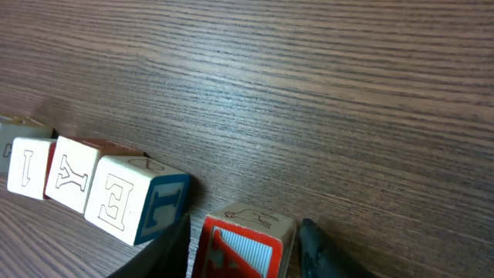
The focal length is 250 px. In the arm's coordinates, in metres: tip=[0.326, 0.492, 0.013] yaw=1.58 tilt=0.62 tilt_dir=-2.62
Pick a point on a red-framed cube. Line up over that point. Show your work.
Red-framed cube: at (232, 251)
Where the gripper would land: (243, 230)
Gap right in the picture ≈ 0.000 m
Gap up in the picture ≈ -0.005 m
Picture right, in the arm's axes = (cos(yaw), sin(yaw)) = (cos(1.58), sin(1.58)) = (-0.009, 1.000)
Picture up, in the arm's axes = (-sin(yaw), cos(yaw)) = (-1.000, -0.009)
Move = gap right × picture right + gap up × picture up = 0.000 × (-0.009, 1.000) + (-0.005) × (-1.000, -0.009) = (0.005, 0.000) m
New position = tip + move = (0.326, 0.492) + (0.005, 0.000) = (0.331, 0.492) m
Distance to move = √(0.005² + 0.000²) = 0.005 m
Lined up before moving (within 0.02 m)? 0.005 < 0.02, so yes
